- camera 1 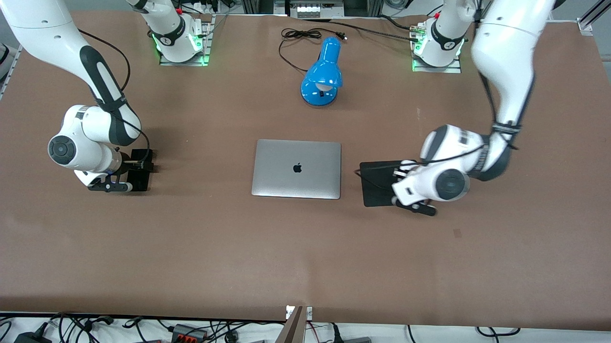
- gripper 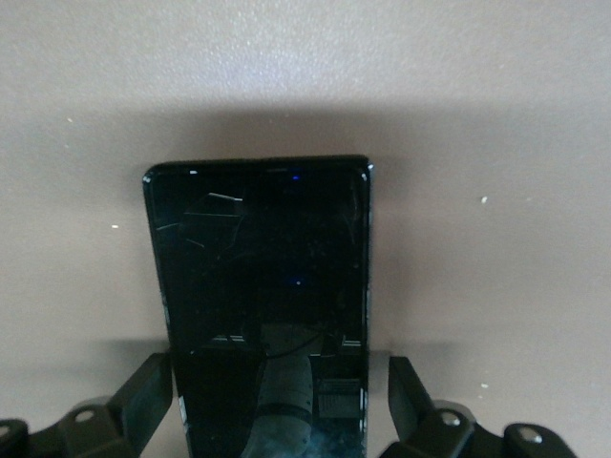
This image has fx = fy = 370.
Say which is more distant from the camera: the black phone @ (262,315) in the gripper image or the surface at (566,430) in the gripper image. the surface at (566,430) in the gripper image
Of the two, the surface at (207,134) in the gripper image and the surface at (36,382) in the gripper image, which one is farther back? the surface at (36,382) in the gripper image
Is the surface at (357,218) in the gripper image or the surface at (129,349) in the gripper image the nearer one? the surface at (357,218) in the gripper image
